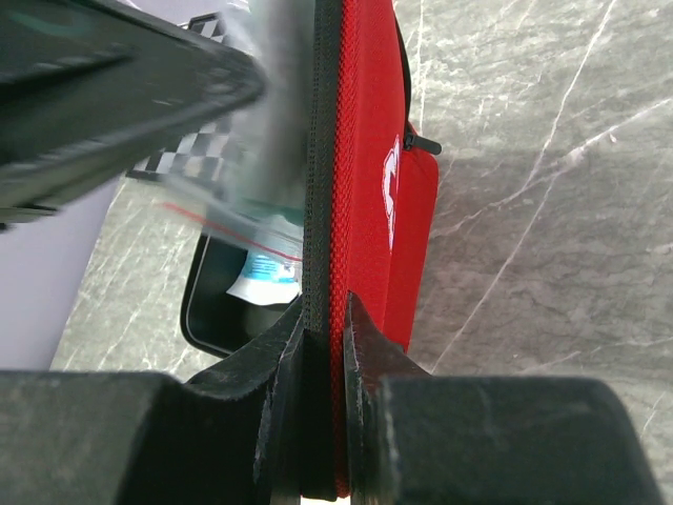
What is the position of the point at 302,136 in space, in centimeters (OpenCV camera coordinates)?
(-1.4, -3.9, 13.9)

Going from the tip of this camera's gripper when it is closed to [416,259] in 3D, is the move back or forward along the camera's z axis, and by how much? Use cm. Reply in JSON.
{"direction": "forward", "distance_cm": 22.9}

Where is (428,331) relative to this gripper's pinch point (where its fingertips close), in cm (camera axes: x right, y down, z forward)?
(8.2, 5.6, 23.2)

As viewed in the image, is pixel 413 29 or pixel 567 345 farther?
pixel 413 29

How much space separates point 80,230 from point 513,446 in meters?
0.874

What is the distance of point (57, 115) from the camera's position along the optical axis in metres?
0.107

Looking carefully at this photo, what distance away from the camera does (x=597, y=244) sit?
13.03 inches

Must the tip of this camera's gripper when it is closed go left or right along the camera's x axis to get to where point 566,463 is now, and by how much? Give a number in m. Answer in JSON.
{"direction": "right", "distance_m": 0.021}

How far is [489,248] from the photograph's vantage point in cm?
37.4

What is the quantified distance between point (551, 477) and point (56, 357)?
850mm

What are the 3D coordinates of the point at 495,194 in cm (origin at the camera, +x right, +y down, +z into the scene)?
(14.1, -5.3, 38.5)

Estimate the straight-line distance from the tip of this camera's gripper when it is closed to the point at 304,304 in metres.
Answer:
0.034

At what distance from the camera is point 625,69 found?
0.358m

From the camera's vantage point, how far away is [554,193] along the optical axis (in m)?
0.359

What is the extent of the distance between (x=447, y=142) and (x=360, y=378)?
392 mm

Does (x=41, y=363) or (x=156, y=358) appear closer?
(x=156, y=358)

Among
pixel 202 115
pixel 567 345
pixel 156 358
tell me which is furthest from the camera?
pixel 156 358

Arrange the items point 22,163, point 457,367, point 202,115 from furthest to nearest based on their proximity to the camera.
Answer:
point 457,367 > point 202,115 > point 22,163

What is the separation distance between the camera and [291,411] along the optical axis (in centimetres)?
8.6

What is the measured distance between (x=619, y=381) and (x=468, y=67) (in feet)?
1.086

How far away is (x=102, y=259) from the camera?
0.705 meters

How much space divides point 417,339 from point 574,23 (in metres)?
0.338

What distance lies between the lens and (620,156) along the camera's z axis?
0.340m

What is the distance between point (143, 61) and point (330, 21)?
2.16 inches

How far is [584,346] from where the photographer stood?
1.037 ft

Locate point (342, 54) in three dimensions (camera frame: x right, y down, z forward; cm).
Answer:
(-0.1, -5.7, 12.0)

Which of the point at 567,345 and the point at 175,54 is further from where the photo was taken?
the point at 567,345
